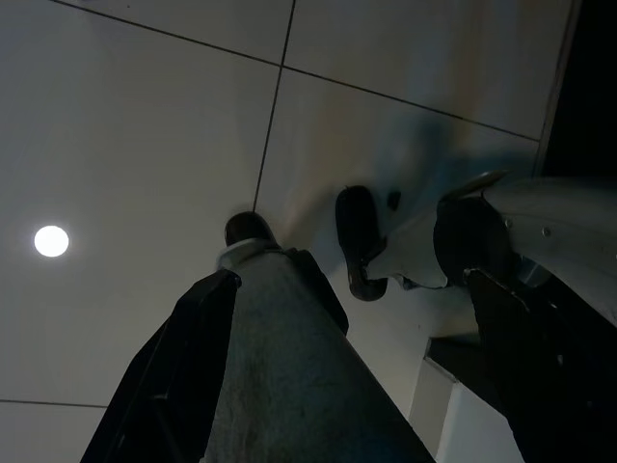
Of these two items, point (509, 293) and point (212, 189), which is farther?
point (212, 189)

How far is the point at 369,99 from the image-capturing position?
642 millimetres

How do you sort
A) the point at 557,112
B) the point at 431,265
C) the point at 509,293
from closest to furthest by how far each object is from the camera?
the point at 509,293, the point at 431,265, the point at 557,112

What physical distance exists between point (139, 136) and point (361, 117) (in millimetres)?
345

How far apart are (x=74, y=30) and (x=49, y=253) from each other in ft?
1.059

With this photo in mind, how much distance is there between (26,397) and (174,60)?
55.3cm

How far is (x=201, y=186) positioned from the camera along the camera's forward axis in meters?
0.604

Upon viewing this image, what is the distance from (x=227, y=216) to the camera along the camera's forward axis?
61.7 cm

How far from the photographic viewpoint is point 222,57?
0.590 m

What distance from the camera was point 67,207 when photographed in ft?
1.877

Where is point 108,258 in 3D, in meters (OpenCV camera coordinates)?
(-0.309, 0.043, 0.592)

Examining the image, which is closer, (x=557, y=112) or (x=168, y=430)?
(x=168, y=430)

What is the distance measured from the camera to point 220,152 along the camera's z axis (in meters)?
0.602

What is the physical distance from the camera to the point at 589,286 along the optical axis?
225mm

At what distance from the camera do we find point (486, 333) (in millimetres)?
101

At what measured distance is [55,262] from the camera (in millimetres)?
579

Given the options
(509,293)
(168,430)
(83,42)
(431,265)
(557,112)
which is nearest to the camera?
(168,430)

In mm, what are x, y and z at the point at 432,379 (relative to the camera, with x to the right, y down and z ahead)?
(210, 260, 683)

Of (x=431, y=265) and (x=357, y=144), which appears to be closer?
(x=431, y=265)

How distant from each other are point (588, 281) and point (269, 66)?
0.522m

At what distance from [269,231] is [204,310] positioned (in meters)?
0.533

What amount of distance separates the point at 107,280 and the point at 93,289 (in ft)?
0.084

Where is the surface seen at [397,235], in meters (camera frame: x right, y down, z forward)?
(0.104, 0.006, 0.477)
